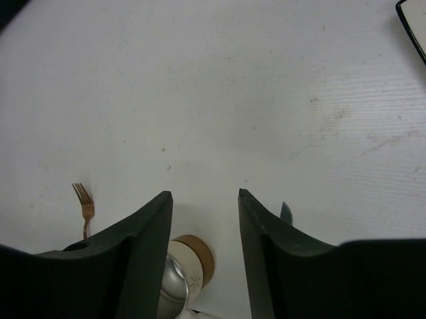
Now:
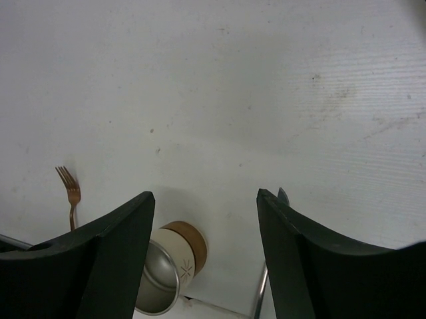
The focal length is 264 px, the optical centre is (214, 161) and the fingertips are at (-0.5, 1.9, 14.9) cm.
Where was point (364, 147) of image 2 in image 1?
[361, 164]
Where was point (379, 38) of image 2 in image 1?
[370, 65]
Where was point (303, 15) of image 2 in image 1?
[301, 46]
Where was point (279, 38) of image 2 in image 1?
[279, 66]
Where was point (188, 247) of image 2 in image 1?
[197, 259]
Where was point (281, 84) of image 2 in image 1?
[282, 107]
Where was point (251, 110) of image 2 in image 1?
[256, 130]
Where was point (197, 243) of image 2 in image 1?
[205, 256]
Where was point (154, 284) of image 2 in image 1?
[165, 297]
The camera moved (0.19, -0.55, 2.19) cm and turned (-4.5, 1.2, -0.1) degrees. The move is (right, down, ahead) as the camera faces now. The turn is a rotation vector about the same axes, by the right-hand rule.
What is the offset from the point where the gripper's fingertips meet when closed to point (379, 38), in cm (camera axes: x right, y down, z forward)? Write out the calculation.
Same point in image 1: (370, 65)
Lens distortion: small, but the shift is too small to rely on once the turn is undone
Depth ≈ 23.4 cm
Right of the camera ≈ 14.9 cm
Down from the camera ≈ -11.1 cm
Offset = (right, down, depth) - fingertips = (14.9, -11.1, 23.4) - (-0.5, 1.9, 14.9) = (15.4, -13.0, 8.5) cm
Between the fingers? no
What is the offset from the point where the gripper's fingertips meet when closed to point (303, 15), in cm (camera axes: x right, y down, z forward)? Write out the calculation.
Same point in image 1: (301, 46)
Lens distortion: small
With the camera's turn undone = (301, 46) rotated by (4.5, -1.2, 0.1) degrees = (298, 21)
Parallax in y = 21 - 15 = 6 px, too small to triangulate
Depth ≈ 25.6 cm
Right of the camera ≈ 8.8 cm
Down from the camera ≈ -14.4 cm
Offset = (right, down, depth) - fingertips = (8.8, -14.4, 25.6) - (-0.5, 1.9, 14.9) = (9.3, -16.3, 10.7) cm
Between the fingers? no
